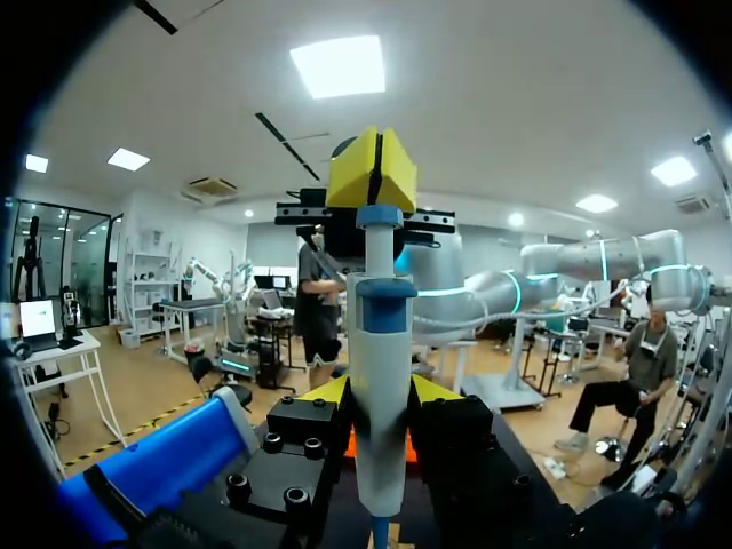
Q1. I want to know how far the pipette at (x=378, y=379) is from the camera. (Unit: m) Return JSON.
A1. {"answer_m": 0.10}

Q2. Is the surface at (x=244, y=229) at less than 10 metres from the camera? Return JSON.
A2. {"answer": true}

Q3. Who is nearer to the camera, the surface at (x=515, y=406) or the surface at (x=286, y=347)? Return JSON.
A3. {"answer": "surface at (x=515, y=406)"}

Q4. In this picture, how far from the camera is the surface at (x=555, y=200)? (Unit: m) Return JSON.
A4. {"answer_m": 3.07}

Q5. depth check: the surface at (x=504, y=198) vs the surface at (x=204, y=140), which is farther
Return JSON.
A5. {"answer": "surface at (x=504, y=198)"}

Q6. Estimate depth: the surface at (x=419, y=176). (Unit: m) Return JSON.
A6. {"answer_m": 3.16}

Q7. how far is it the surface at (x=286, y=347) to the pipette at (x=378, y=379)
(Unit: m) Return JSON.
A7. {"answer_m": 3.78}

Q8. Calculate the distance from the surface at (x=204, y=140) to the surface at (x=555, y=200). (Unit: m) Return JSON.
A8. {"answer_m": 5.01}

